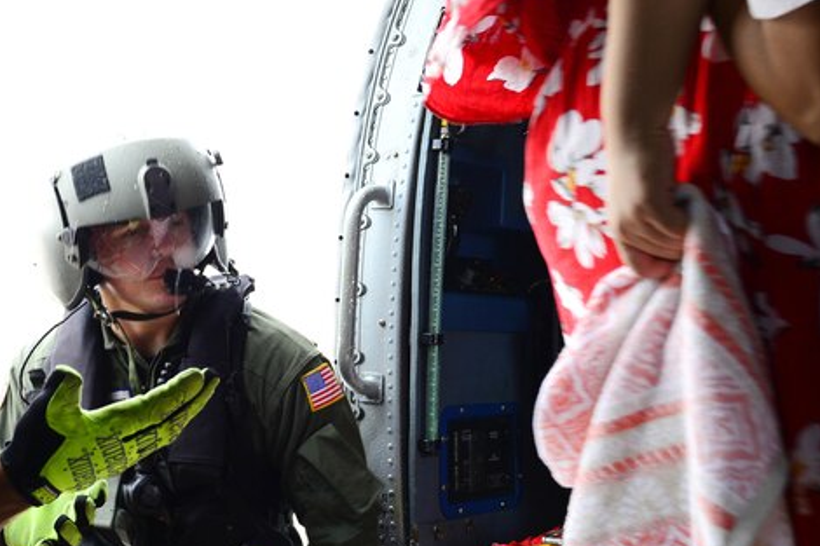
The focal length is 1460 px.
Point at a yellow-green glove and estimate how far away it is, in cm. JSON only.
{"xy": [95, 431], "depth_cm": 140.2}
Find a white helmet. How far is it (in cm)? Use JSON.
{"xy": [136, 196], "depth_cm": 217.5}
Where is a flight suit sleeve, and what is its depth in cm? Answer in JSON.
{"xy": [325, 511], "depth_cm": 215.8}
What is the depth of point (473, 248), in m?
2.485
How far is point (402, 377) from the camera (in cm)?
231.2
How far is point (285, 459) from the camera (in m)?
2.170
